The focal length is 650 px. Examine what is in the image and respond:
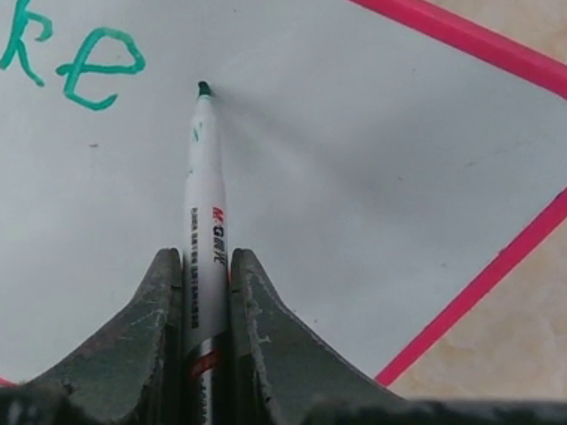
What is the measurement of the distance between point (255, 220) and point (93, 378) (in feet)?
0.442

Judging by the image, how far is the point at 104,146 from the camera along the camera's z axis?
200 mm

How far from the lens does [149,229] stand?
22.3 centimetres

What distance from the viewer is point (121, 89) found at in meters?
0.183

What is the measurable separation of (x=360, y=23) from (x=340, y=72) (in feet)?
0.048

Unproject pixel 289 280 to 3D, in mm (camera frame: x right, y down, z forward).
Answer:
(2, 23, 223)

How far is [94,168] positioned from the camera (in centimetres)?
20.8

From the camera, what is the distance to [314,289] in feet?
0.732

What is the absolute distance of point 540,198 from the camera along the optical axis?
175mm

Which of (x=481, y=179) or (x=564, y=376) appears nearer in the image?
(x=481, y=179)

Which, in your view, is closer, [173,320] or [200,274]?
[173,320]

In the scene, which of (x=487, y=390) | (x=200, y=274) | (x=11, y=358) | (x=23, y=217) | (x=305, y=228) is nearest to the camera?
(x=200, y=274)

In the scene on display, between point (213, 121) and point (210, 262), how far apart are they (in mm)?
58

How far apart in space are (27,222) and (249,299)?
0.162 m

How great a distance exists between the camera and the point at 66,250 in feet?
0.800

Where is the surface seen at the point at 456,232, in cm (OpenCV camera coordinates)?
(4.9, 0.5, 19.0)

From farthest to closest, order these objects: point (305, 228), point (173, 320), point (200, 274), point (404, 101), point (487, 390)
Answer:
point (487, 390)
point (305, 228)
point (404, 101)
point (200, 274)
point (173, 320)

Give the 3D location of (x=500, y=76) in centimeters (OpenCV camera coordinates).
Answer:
(5.1, -3.2, 15.4)

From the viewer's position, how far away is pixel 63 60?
7.06 inches

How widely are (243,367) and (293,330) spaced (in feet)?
0.052

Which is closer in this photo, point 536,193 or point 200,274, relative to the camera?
point 200,274

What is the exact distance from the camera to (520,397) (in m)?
0.392

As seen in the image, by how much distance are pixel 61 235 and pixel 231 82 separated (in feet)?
0.349
